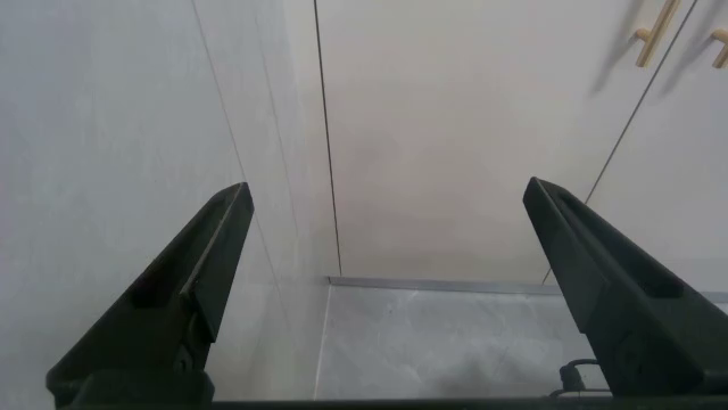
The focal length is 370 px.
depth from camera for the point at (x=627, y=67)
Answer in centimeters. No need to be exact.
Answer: About 43 cm.
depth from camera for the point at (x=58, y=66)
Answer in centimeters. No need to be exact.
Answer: About 13 cm.
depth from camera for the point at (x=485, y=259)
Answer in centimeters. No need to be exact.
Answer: About 69 cm.
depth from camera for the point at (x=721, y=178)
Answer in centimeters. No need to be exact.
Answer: About 54 cm.
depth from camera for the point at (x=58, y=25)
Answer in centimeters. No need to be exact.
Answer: About 13 cm.
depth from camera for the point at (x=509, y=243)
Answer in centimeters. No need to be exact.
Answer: About 65 cm.
